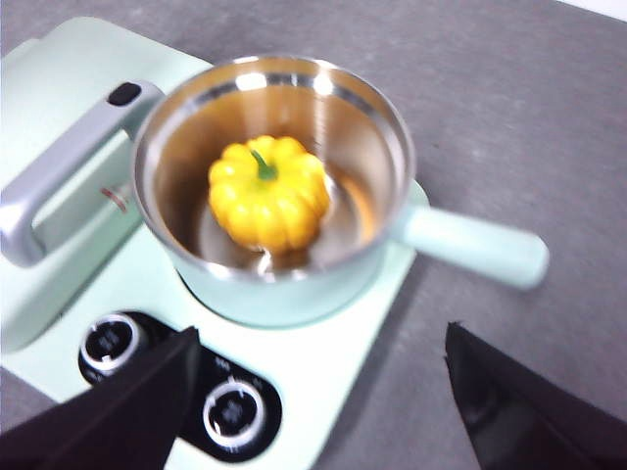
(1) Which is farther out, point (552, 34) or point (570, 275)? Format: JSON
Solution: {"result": "point (552, 34)"}
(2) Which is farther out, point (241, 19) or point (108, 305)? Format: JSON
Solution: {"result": "point (241, 19)"}
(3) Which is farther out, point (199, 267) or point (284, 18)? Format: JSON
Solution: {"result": "point (284, 18)"}
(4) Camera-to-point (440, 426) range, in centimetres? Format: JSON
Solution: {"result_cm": 31.1}
